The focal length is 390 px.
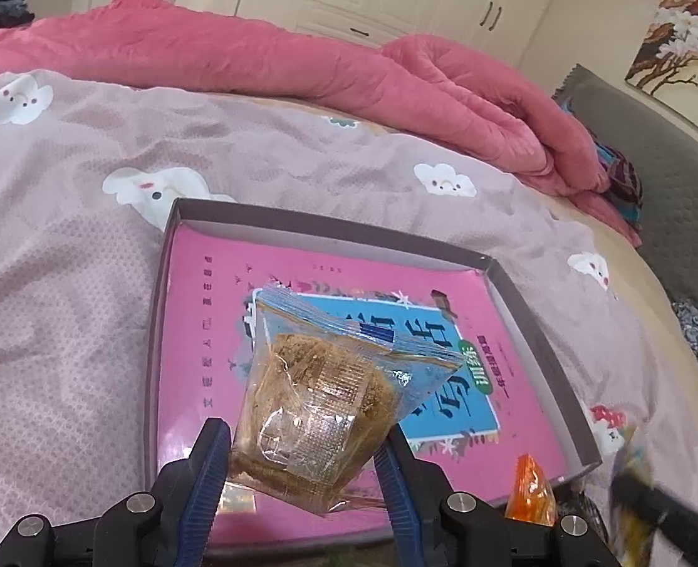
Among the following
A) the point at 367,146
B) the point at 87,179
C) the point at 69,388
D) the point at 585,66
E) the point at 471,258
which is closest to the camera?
the point at 69,388

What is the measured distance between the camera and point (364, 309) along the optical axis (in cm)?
28.2

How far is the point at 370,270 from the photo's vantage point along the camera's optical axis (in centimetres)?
32.0

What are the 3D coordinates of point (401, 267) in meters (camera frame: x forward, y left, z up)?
(0.342, -0.047, 0.014)

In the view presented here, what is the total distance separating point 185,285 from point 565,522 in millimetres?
231

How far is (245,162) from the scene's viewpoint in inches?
14.31

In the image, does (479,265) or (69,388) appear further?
(479,265)

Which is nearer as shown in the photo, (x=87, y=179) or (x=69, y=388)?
(x=69, y=388)

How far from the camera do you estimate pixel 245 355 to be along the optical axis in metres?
0.215

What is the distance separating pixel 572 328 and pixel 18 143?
61.0 cm

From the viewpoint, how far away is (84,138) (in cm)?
29.7

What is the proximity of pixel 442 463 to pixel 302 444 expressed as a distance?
0.156m

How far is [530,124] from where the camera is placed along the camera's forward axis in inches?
36.09

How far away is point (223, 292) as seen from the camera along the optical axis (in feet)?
0.791

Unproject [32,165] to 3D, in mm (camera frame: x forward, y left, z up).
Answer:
(240, 266, 114)

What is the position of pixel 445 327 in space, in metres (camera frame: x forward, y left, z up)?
(0.308, -0.079, -0.035)

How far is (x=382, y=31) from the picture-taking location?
86.64 inches

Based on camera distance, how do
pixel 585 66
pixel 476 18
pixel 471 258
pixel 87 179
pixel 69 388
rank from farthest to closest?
pixel 476 18
pixel 585 66
pixel 471 258
pixel 87 179
pixel 69 388

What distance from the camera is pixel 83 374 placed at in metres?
0.160

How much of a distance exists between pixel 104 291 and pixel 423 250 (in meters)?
0.262

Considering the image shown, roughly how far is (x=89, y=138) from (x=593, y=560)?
1.440ft

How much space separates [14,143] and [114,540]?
389 mm

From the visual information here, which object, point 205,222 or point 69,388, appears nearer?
point 69,388
